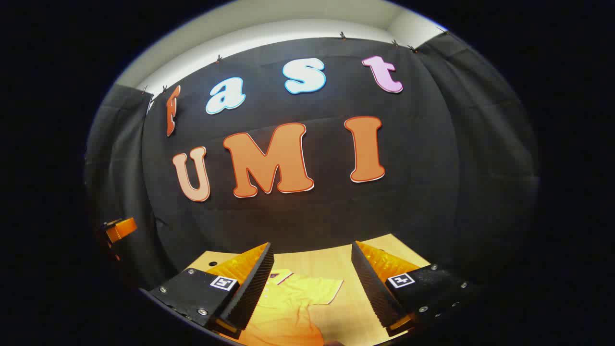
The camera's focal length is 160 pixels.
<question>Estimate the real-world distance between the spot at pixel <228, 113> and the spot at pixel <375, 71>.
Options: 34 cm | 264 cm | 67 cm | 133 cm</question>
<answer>67 cm</answer>
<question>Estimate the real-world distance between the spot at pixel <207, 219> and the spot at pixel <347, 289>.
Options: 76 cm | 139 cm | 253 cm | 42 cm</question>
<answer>76 cm</answer>
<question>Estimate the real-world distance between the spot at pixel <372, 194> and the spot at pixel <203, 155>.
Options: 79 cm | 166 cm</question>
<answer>79 cm</answer>
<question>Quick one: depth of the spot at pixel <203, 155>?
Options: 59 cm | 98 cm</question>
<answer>59 cm</answer>
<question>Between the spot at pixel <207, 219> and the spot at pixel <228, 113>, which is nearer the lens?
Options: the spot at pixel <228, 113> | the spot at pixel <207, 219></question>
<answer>the spot at pixel <228, 113></answer>
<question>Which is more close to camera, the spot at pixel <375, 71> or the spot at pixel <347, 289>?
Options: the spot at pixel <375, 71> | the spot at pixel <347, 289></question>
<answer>the spot at pixel <347, 289></answer>
